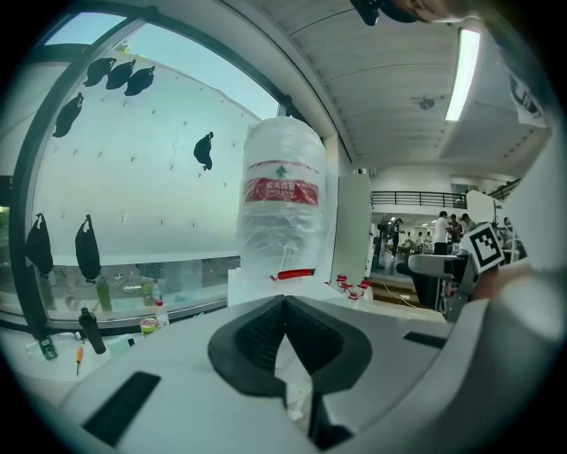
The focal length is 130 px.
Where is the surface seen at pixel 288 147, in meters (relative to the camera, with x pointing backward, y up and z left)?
(-0.308, 0.201, -0.017)

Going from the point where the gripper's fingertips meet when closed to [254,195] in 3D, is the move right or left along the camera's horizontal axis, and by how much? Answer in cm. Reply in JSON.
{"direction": "left", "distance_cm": 7.4}

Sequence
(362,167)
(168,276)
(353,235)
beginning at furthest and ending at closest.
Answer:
1. (362,167)
2. (353,235)
3. (168,276)

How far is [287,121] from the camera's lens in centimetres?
31.8

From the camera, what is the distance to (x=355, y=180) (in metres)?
1.622

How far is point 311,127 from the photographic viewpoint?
1744 mm

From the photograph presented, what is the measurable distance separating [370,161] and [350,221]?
1859mm

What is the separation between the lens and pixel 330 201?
1826 millimetres

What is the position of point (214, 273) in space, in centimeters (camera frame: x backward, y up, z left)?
(-88.8, -33.8, 48.8)

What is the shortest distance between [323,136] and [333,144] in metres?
0.247

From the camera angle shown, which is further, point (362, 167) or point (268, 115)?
point (362, 167)

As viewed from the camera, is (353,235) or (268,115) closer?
(268,115)

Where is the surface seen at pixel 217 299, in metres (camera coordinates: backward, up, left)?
(-0.882, -0.544, 0.485)

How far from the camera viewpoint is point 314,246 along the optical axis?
1.130ft

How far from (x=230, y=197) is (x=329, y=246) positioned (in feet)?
4.689

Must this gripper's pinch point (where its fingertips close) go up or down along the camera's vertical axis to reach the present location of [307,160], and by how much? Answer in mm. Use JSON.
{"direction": "up", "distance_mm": 230}

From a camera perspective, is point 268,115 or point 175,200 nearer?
point 175,200

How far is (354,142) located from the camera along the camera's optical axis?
7.240ft

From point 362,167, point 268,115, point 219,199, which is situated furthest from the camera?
point 362,167

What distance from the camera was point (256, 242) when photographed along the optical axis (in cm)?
30.2

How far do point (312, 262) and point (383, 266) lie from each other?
371.1 centimetres

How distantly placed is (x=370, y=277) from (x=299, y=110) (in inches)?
119.32

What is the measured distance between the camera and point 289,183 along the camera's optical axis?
1.005 feet

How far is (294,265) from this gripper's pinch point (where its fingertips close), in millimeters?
219

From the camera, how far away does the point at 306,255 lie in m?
0.334

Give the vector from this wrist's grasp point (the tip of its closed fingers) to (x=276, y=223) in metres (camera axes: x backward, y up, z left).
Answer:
(-0.185, 0.063, 0.019)

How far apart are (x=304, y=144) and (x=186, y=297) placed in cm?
105.8
